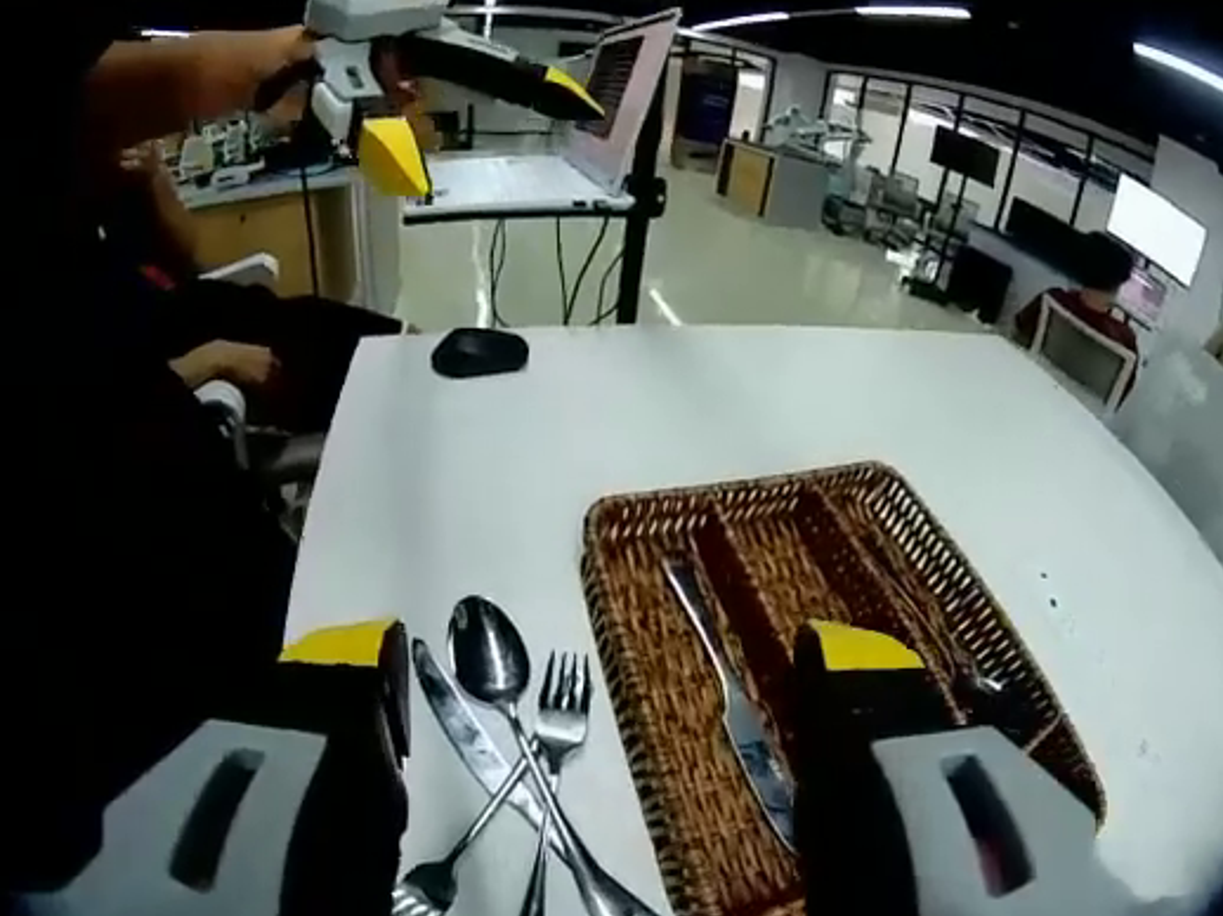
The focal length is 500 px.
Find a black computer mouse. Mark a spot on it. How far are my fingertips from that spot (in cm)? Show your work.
Where the fingertips would meet: pixel (636, 610), depth ≈ 12.8 cm
Black computer mouse: pixel (468, 352), depth ≈ 48.3 cm
Forward = object depth - fingertip depth = 48.3 - 12.8 = 35.5 cm
Right of the fingertips ≈ -13.7 cm
Down from the fingertips ≈ -10.9 cm
Total distance = sqrt(forward^2 + right^2 + down^2) = sqrt(35.5^2 + (-13.7)^2 + (-10.9)^2) = 39.6 cm
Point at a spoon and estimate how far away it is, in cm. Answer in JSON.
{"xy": [489, 659], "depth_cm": 24.2}
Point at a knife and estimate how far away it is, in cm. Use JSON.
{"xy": [468, 740], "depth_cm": 21.5}
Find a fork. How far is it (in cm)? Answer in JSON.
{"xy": [563, 688], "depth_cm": 24.4}
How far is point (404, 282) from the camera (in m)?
2.79
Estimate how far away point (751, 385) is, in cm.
53.2
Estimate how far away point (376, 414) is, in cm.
43.0
